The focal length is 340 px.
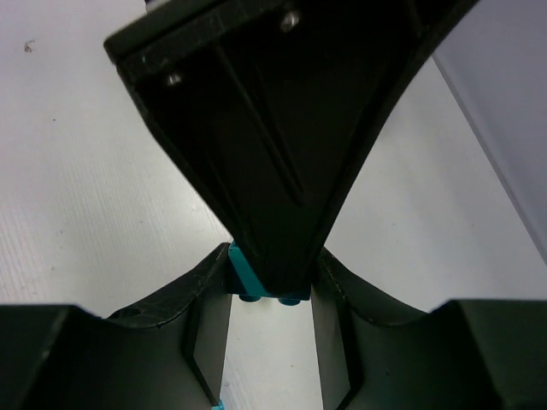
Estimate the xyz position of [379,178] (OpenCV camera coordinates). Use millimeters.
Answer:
(144, -32, 442)

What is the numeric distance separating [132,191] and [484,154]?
0.503 m

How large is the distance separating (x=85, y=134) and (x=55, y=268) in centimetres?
14.1

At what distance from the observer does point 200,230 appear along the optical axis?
357mm

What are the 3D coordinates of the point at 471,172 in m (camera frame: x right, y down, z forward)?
(0.296, -0.047, 0.492)

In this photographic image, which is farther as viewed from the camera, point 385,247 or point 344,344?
point 385,247

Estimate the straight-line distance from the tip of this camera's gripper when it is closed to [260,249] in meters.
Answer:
0.044

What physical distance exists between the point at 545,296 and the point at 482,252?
0.368 ft

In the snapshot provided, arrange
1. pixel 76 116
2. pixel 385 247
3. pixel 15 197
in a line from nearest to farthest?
pixel 15 197 → pixel 76 116 → pixel 385 247

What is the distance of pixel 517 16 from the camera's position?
44.9cm

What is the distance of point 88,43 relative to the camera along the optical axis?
38.7 centimetres

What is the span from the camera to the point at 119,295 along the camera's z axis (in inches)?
12.50

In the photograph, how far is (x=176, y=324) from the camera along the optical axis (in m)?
0.065

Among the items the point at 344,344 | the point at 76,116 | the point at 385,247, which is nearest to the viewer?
the point at 344,344

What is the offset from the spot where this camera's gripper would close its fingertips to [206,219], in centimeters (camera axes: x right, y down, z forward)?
(-6.9, -0.3, 21.3)

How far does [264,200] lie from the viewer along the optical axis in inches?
3.80

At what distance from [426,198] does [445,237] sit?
0.185ft

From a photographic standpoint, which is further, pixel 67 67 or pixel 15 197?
pixel 67 67

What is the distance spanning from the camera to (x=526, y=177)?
50.0cm

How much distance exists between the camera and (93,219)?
13.06 inches

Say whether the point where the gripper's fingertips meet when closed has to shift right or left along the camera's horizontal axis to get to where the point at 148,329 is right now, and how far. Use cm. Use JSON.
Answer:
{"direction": "left", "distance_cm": 1.9}

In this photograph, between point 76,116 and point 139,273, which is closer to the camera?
point 139,273

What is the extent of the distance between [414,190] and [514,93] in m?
0.216

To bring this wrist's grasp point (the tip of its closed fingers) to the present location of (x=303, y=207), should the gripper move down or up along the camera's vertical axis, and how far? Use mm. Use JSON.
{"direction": "up", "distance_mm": 20}

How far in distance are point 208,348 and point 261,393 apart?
10.73 inches

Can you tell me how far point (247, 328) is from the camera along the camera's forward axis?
13.41 inches

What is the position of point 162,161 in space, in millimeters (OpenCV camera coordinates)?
(-118, -47, 369)
